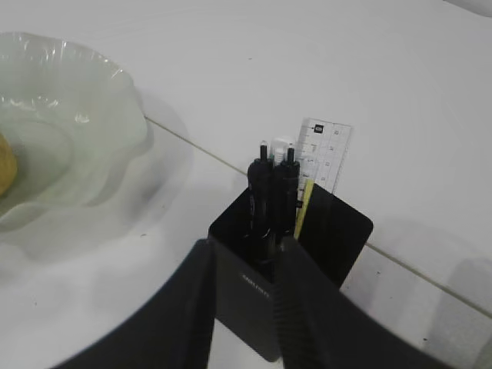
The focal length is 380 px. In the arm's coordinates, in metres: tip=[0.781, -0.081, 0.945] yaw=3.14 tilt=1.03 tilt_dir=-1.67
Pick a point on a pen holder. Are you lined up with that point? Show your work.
Pen holder: at (244, 296)
Spot straight below the gripper: (200, 348)
Error right in the image ~ 0.020 m
Error up in the image ~ 0.017 m
Image right, in the arm's axes = (cos(yaw), sin(yaw)) = (cos(3.14), sin(3.14)) = (-1.000, 0.002)
Image up, in the arm's axes = (-sin(yaw), cos(yaw)) = (-0.002, -1.000)
Move = error right * image right + error up * image up = 0.020 * (-1.000, 0.002) + 0.017 * (-0.002, -1.000) = (-0.020, -0.017) m
New position = tip + move = (0.781, -0.081) + (-0.020, -0.017) = (0.761, -0.098) m
Length of the move = sqrt((-0.020)**2 + (-0.017)**2) = 0.026 m
Lined up (within 0.02 m)? 0.026 >= 0.02, so no
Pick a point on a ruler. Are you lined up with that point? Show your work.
Ruler: at (323, 154)
Spot straight below the gripper: (200, 348)
Error right in the image ~ 0.060 m
Error up in the image ~ 0.088 m
Image right, in the arm's axes = (cos(yaw), sin(yaw)) = (cos(3.14), sin(3.14)) = (-1.000, 0.002)
Image up, in the arm's axes = (-sin(yaw), cos(yaw)) = (-0.002, -1.000)
Move = error right * image right + error up * image up = 0.060 * (-1.000, 0.002) + 0.088 * (-0.002, -1.000) = (-0.060, -0.088) m
New position = tip + move = (0.781, -0.081) + (-0.060, -0.088) = (0.721, -0.169) m
Length of the move = sqrt((-0.060)**2 + (-0.088)**2) = 0.107 m
Lined up (within 0.02 m)? 0.107 >= 0.02, so no
